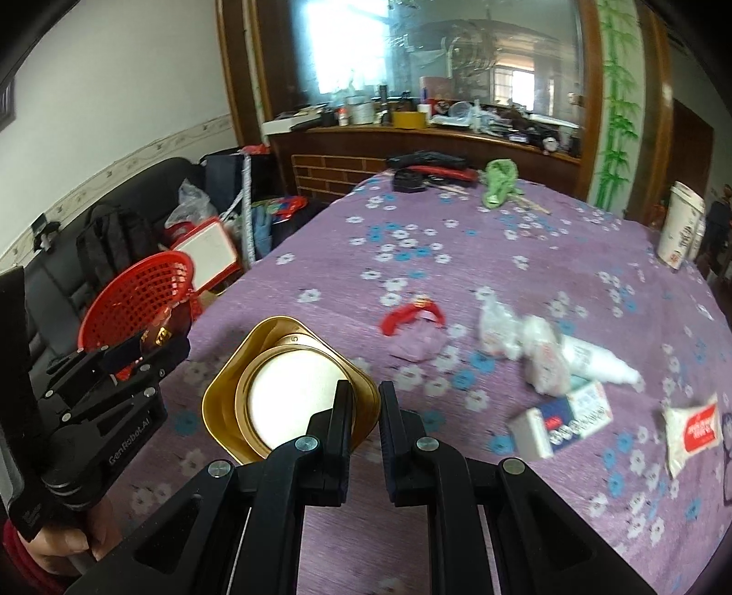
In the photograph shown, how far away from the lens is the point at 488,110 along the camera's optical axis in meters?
0.686

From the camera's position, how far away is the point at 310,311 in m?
0.288

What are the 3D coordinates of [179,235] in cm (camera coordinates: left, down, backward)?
(69.4, -24.5, -87.1)

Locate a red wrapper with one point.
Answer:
(412, 316)

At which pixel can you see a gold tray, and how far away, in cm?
(283, 384), 12.1 cm

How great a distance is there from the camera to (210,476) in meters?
0.056

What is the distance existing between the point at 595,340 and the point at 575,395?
13.4 centimetres

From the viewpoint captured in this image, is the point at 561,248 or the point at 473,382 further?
the point at 561,248

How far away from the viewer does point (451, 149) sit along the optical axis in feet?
2.396

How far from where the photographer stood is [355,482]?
0.160m

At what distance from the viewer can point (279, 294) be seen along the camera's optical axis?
1.017 feet

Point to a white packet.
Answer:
(692, 430)

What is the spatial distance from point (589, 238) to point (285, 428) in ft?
1.819

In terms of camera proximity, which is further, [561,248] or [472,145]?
[472,145]

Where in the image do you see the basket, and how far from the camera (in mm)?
(136,297), 345 mm

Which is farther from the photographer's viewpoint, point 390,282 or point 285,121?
point 285,121

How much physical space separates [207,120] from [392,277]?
5.201 feet

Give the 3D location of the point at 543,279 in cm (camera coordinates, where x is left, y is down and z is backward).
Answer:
(-22.4, -2.6, -30.6)

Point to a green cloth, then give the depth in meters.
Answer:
(499,182), 0.483 meters

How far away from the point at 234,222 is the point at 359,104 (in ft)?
2.051

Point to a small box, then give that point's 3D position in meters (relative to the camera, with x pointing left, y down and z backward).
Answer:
[563, 421], at (-0.132, 0.080, -0.139)

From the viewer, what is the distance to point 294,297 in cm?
30.7

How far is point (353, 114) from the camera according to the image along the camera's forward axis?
2.831ft
